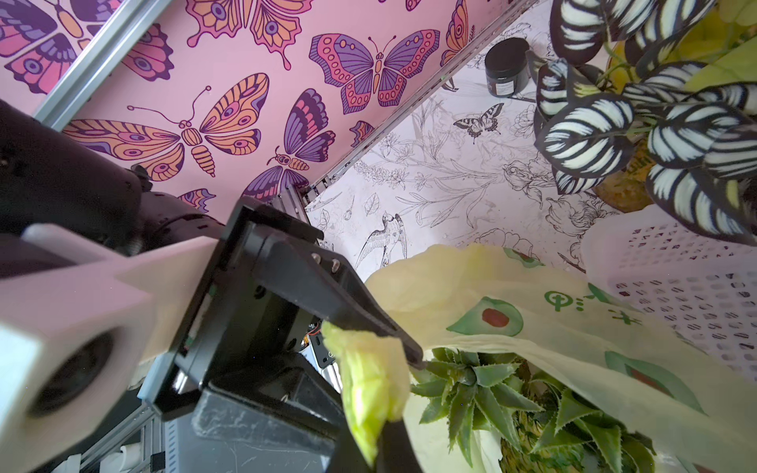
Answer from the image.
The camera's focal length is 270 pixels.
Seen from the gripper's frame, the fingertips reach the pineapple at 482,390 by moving eight centimetres right, ten centimetres down and seven centimetres forward.
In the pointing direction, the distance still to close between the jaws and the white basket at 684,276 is twenty centimetres.
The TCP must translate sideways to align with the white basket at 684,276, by thirty-six centimetres right.
